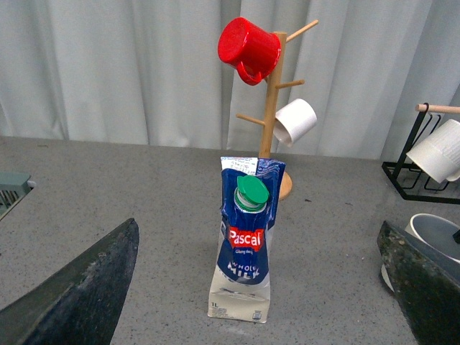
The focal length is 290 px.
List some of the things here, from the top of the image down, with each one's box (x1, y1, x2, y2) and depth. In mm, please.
1. red mug: [218, 17, 281, 86]; 408 mm
2. wooden mug tree: [236, 20, 319, 200]; 478 mm
3. white mug: [273, 98, 317, 147]; 518 mm
4. black metal rack: [382, 103, 460, 204]; 632 mm
5. white mug: [407, 119, 460, 183]; 520 mm
6. white mug: [381, 213, 460, 290]; 393 mm

